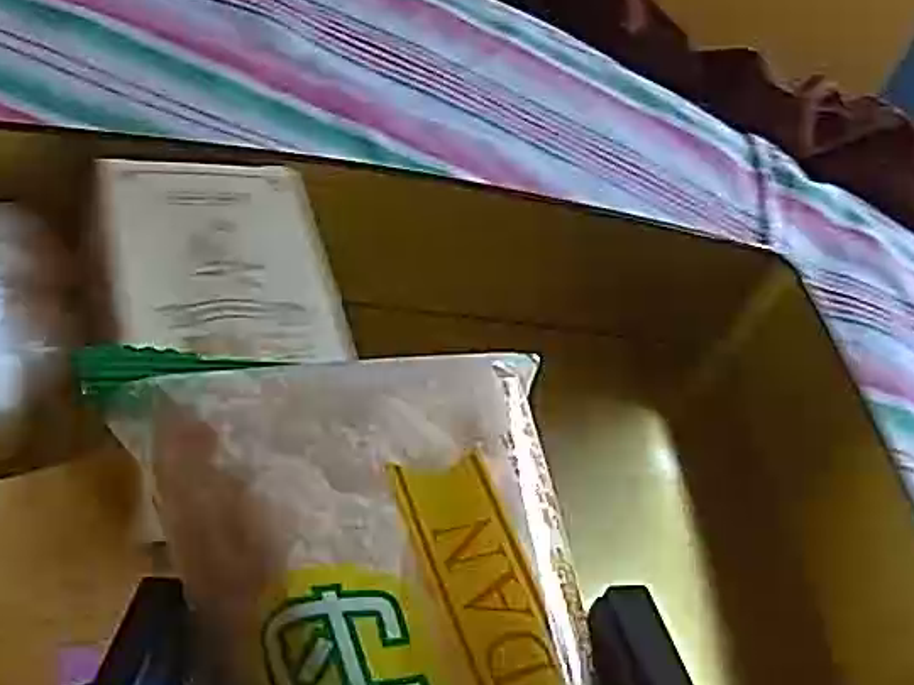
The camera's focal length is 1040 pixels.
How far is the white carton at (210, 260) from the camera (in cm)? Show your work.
Actual size ≈ 5.6 cm
Endpoints: (96, 258), (329, 264)
Size in the image = √((329 − 96)² + (264 − 258)²) = 233 px
Distance = focal length × actual size ÷ size in the image = 1040 × 5.6 ÷ 233 = 25.0 cm
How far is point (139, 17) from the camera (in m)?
0.381
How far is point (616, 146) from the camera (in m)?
0.438
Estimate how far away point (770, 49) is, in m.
0.957
